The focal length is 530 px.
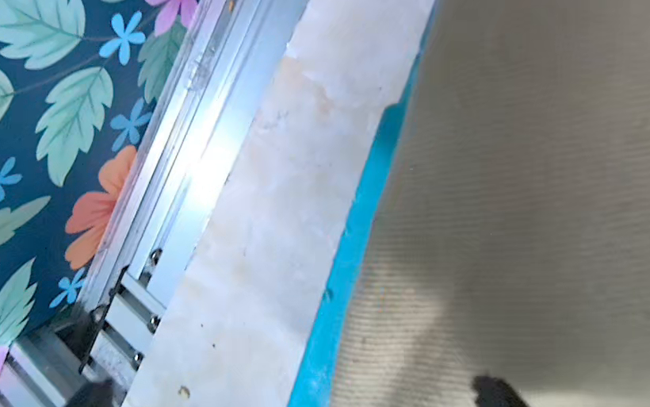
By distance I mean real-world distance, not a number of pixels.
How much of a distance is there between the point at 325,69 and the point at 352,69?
0.048 ft

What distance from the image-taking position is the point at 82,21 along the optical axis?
0.273m

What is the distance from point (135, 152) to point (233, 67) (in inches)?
4.12

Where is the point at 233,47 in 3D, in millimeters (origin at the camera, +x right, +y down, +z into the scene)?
(-59, -94, 326)

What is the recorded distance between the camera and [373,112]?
0.262m

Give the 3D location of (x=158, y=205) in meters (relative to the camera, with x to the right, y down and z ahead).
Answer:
(-0.113, -0.001, 0.362)

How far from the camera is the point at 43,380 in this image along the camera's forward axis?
38.7 centimetres

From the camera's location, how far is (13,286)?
35.7 centimetres

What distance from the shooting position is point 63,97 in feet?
0.969

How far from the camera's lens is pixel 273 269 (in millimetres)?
300

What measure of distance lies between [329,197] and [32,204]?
0.615 feet

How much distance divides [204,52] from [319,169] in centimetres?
12.4

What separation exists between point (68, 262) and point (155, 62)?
0.152 metres

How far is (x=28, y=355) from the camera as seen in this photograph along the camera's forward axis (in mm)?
392

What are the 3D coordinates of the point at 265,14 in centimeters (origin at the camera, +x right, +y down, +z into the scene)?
(-3.6, -10.6, 30.4)

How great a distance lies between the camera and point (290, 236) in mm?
292

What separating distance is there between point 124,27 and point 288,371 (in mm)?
206

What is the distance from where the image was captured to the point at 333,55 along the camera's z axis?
264mm
